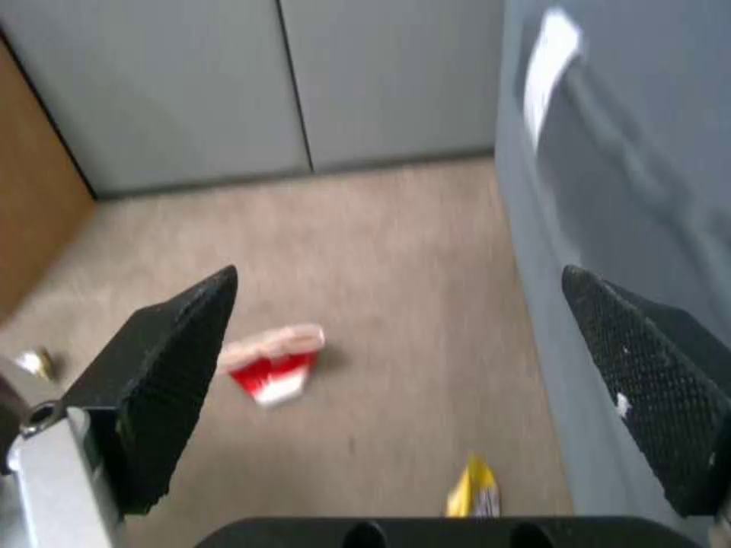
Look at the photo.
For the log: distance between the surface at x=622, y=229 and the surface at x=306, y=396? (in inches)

about 16.7 inches

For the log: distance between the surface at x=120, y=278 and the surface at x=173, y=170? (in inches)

about 9.9 inches

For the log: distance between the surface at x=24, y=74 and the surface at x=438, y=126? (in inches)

about 35.0 inches

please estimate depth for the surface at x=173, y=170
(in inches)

about 36.0 inches

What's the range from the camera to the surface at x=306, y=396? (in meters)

about 0.542 meters

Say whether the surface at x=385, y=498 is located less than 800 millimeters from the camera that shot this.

yes

